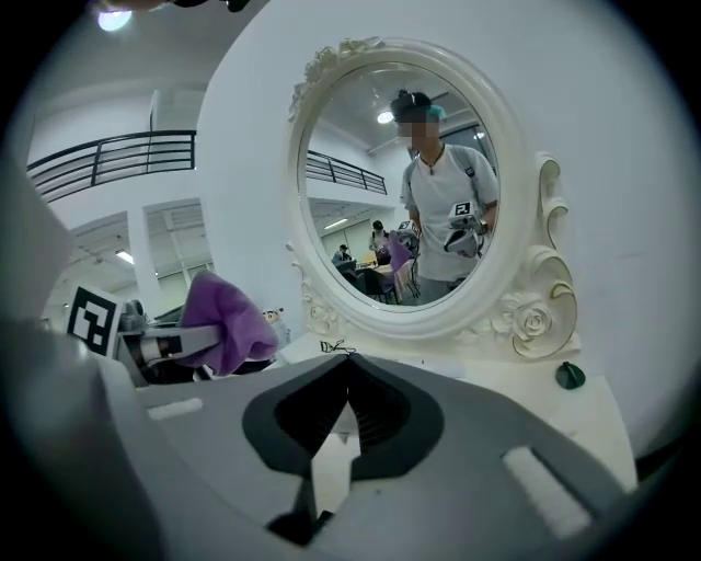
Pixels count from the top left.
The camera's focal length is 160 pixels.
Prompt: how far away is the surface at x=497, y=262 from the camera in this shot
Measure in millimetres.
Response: ~199 mm

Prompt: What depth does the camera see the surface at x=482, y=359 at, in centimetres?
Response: ~24.1 cm

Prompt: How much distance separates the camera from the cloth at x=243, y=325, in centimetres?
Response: ~17.5 cm

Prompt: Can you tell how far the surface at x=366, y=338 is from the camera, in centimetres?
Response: ~40.1 cm

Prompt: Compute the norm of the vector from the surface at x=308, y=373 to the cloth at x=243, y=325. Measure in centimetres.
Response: ~14.5 cm

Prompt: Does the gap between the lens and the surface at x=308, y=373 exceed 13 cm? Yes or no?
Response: no

